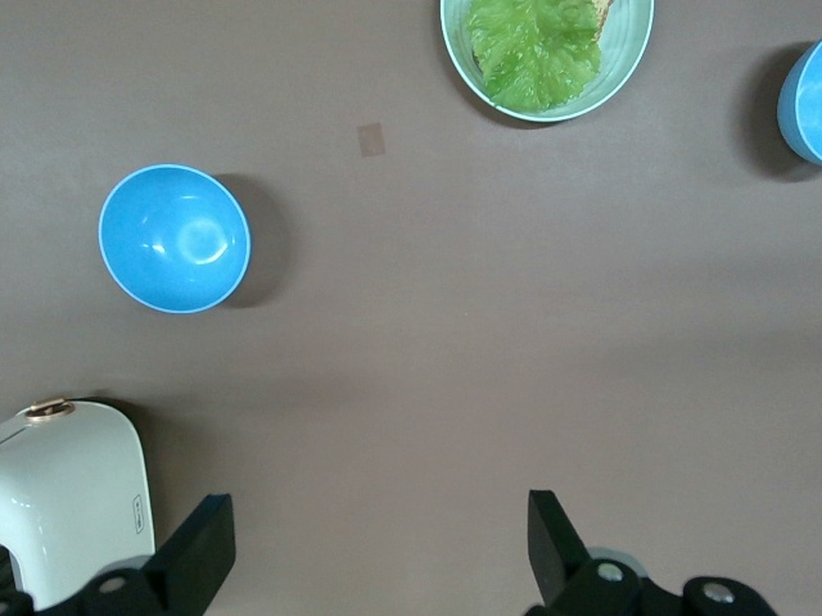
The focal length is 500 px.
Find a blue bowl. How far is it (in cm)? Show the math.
Position in the image: (175, 238)
Opposite edges: (174, 164), (174, 312)
Size in the image = 312 - 164 = 148 px
Actual size ≈ 13.6 cm
Depth = focal length × actual size / size in the image = 500 × 13.6 / 148 = 45.9 cm
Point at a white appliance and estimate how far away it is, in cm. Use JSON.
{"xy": [75, 506], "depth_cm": 43.4}
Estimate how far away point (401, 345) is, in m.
0.533
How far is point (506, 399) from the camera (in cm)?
55.0
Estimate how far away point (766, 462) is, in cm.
57.8
